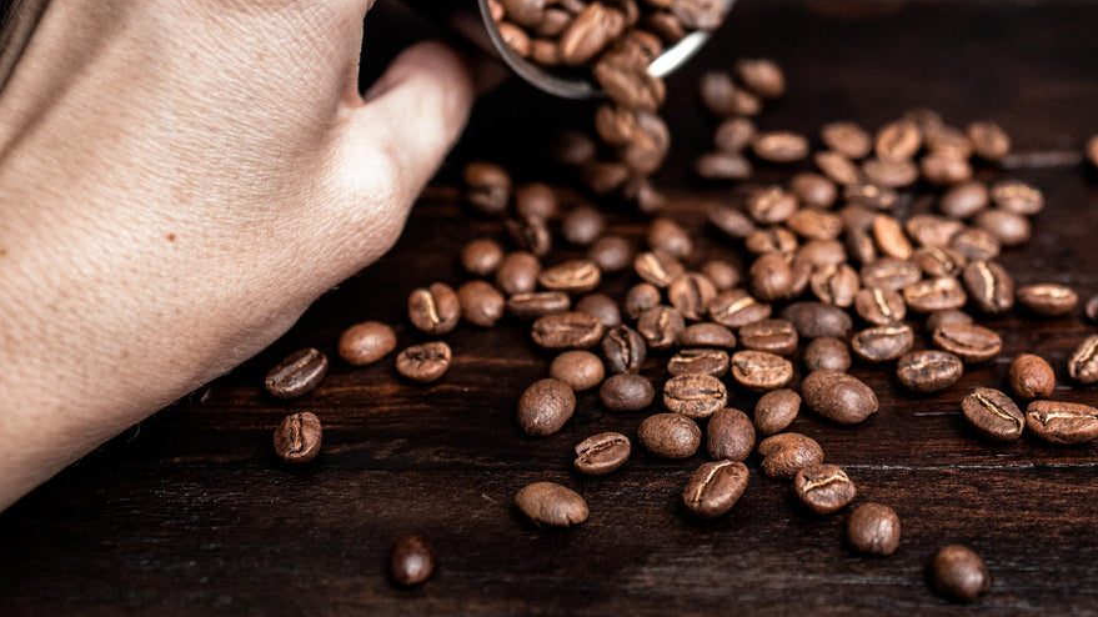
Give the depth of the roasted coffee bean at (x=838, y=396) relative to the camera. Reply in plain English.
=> About 292 millimeters from the camera.
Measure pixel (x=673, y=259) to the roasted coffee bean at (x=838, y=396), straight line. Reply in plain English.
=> Roughly 46 millimeters.
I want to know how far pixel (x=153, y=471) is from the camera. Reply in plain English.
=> Pixel (x=153, y=471) sits about 286 millimeters away.
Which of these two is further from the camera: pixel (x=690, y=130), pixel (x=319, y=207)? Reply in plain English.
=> It would be pixel (x=690, y=130).
